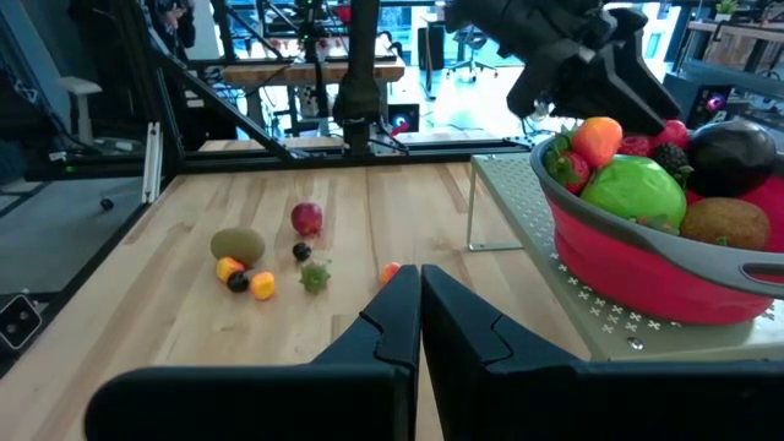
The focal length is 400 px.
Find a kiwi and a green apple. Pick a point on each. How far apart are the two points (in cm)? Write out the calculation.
Kiwi: pixel (238, 243), depth ≈ 51.1 cm
Green apple: pixel (632, 189), depth ≈ 25.5 cm
Offset across the image ≈ 35.5 cm
Depth offset = 51.1 - 25.5 = 25.6 cm
Straight-line distance = sqrt(offset across the image^2 + depth offset^2) = sqrt(35.5^2 + 25.6^2) = 43.8 cm
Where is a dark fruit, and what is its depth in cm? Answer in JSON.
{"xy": [300, 250], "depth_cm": 53.2}
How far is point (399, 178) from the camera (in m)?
0.760
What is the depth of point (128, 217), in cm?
62.7
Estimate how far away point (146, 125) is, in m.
0.769
